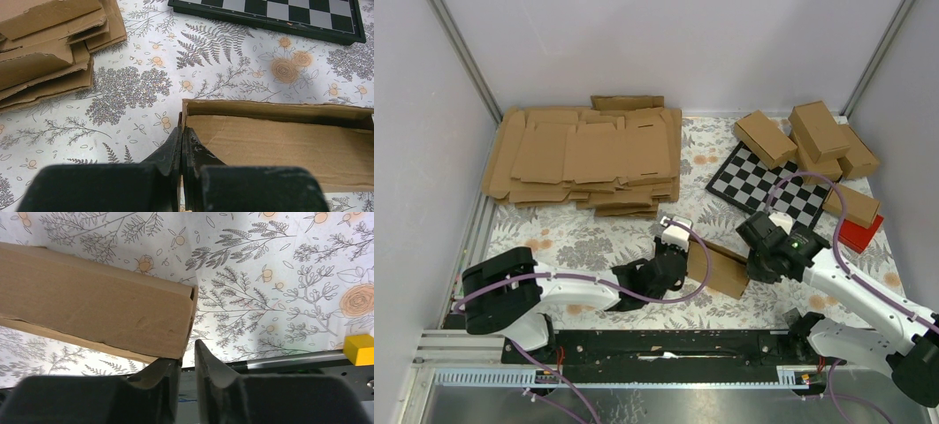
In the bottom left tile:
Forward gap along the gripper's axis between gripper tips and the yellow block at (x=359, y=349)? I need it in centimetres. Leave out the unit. 2.8
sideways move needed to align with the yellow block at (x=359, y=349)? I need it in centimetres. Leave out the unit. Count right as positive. 19.0
